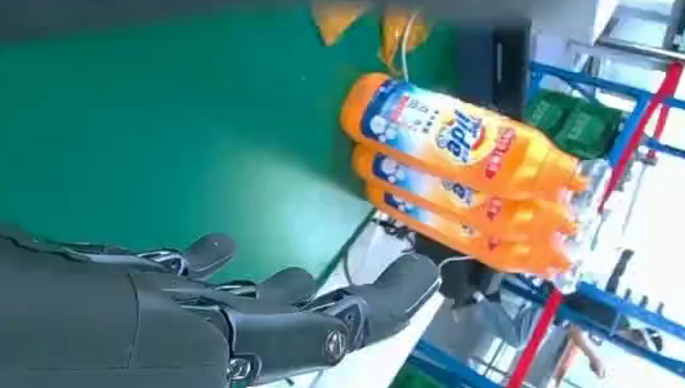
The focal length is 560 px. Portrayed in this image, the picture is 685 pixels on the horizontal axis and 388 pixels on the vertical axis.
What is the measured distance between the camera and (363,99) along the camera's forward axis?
2.342 ft

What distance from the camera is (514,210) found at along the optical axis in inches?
25.63

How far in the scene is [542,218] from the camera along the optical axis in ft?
2.113

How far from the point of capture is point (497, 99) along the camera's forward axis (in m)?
0.926

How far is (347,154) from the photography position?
0.785 meters

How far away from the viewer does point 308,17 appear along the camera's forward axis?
0.596 m

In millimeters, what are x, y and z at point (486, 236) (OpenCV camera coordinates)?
(173, 50, 695)

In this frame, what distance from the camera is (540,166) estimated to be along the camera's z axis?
62.5cm

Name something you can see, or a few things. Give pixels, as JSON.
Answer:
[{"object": "bottles", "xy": [461, 163]}]

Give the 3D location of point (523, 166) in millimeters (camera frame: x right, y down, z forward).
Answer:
(198, -31, 627)

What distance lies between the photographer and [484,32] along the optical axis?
33.40 inches
